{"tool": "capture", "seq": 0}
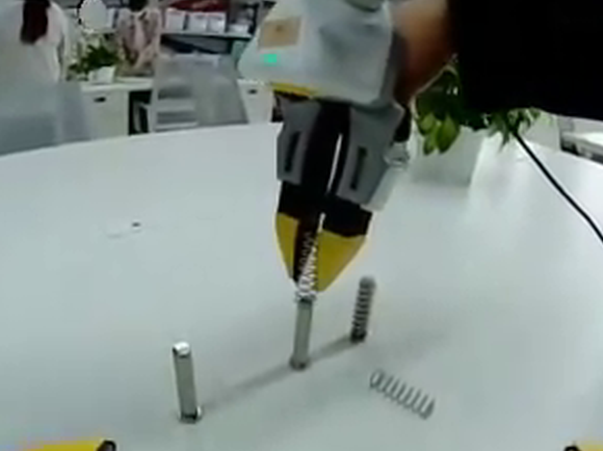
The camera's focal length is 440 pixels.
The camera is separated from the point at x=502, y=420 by 27.8 cm.
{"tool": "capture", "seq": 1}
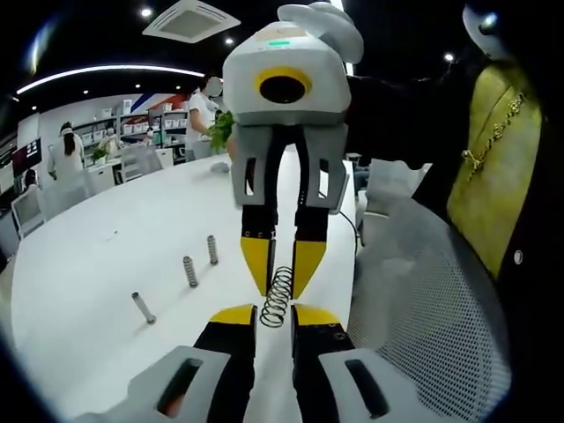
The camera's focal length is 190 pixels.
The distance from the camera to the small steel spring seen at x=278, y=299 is 12.9 cm.
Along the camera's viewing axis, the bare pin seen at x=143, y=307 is 17.8 cm out.
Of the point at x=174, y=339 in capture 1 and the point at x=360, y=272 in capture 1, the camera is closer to the point at x=174, y=339 in capture 1.
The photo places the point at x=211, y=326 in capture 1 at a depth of 7.3 cm.
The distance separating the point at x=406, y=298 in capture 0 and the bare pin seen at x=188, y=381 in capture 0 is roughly 25.8 cm.
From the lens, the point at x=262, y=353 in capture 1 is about 18.5 cm away.
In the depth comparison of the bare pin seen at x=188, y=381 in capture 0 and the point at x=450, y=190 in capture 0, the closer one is the bare pin seen at x=188, y=381 in capture 0.
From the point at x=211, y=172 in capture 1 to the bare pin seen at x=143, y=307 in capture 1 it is 91.2 cm.
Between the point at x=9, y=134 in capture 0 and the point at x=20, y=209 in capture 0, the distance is 59.6 cm.
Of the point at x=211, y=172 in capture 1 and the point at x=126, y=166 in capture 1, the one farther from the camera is the point at x=126, y=166 in capture 1.
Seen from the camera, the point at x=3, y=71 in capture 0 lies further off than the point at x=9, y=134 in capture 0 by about 80.5 cm.
